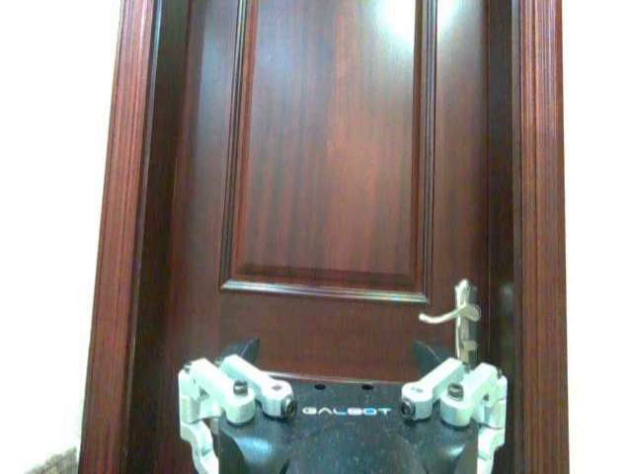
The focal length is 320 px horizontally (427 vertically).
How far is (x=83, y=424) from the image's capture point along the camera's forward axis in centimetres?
55.5

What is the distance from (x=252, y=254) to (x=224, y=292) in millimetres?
84

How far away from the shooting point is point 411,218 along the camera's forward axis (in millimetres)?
667

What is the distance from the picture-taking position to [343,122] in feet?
2.276

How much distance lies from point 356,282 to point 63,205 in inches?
22.93

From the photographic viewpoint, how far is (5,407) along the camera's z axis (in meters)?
0.562

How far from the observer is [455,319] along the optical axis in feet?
2.100

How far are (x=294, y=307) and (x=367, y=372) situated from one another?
0.179m

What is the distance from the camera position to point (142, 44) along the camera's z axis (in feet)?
1.988

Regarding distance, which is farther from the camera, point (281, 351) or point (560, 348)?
point (281, 351)

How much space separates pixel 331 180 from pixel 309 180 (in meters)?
0.047

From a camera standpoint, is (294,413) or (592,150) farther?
(592,150)

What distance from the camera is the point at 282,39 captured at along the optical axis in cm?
71.8

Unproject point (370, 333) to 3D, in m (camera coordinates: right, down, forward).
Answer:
(0.100, 0.144, 0.653)

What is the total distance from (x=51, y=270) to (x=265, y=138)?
1.476ft

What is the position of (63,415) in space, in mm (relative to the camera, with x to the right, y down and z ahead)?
(-456, 233, 558)

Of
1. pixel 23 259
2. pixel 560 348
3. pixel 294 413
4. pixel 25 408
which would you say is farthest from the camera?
pixel 23 259

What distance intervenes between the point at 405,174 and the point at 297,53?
312 mm

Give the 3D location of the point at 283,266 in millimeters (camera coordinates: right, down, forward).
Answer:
(-80, 42, 674)

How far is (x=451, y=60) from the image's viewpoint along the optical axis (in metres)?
0.690

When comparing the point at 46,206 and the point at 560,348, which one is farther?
the point at 46,206

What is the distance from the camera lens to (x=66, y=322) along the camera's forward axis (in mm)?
585

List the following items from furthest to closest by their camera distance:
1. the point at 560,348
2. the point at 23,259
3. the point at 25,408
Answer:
the point at 23,259 > the point at 25,408 > the point at 560,348
